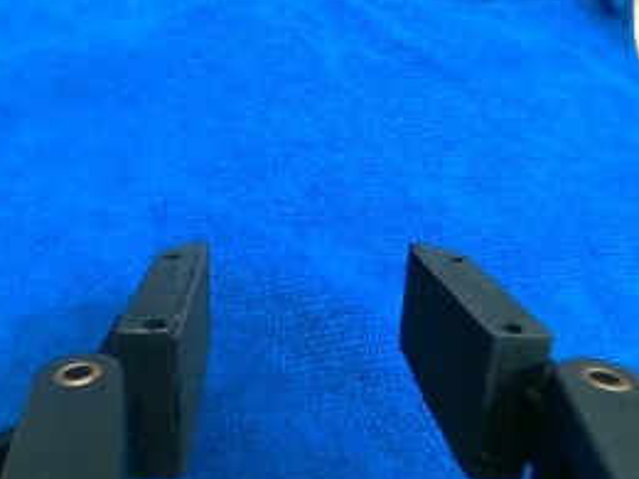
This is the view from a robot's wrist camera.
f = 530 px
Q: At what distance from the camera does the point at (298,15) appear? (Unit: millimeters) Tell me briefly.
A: The point at (298,15) has a depth from the camera of 208mm.
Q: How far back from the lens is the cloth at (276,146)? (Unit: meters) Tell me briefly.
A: Seen from the camera, the cloth at (276,146) lies at a depth of 0.174m.
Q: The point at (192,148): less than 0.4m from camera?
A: Yes.
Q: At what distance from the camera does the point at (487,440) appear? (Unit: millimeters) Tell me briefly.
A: The z-distance from the camera to the point at (487,440) is 78mm.
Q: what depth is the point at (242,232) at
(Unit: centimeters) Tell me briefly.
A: Measured from the camera, the point at (242,232) is 15.2cm away.
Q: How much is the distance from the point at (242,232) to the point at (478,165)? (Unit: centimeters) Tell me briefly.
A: Measured point to point, the point at (242,232) and the point at (478,165) are 9.5cm apart.
